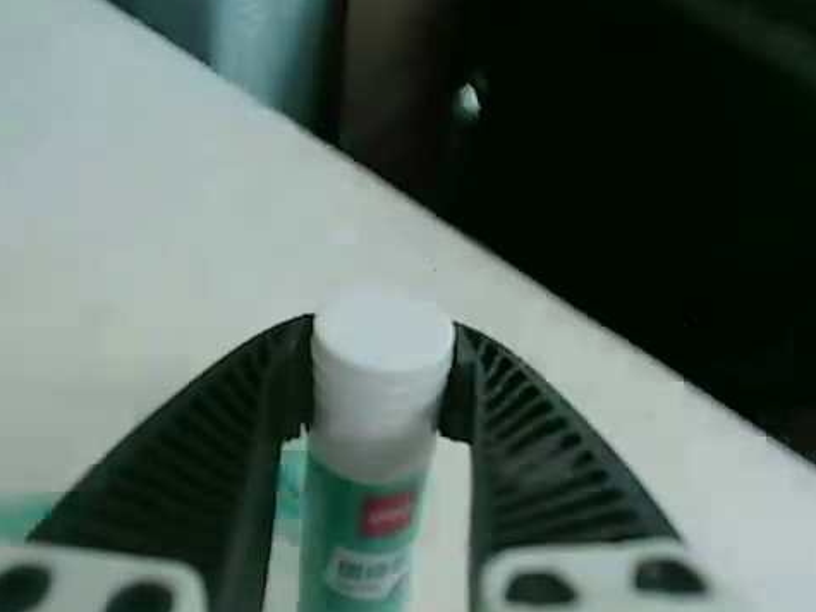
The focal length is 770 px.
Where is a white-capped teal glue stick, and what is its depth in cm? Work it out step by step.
Position in the image: (383, 346)
Endpoints: (308, 458), (428, 465)
Size in pixels = √((428 − 308)² + (465 − 458)²) = 120 px
Physical size ≈ 2.1 cm
Depth = focal length × physical size ÷ size in pixels = 770 × 2.1 ÷ 120 = 13.5 cm
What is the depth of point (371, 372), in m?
0.121
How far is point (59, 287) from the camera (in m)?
0.440
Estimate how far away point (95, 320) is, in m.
0.431
